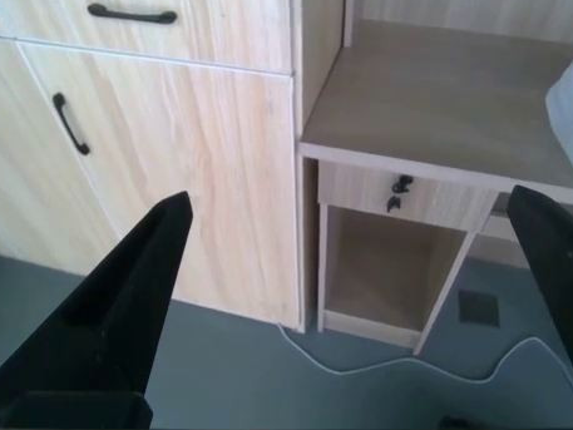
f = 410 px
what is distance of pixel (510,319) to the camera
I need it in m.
approx. 0.990 m
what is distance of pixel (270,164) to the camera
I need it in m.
approx. 0.610 m
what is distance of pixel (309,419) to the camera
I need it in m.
approx. 0.875 m
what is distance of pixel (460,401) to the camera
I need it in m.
approx. 0.882 m
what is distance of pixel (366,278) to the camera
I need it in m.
approx. 0.974 m
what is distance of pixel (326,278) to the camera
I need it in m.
approx. 0.853 m
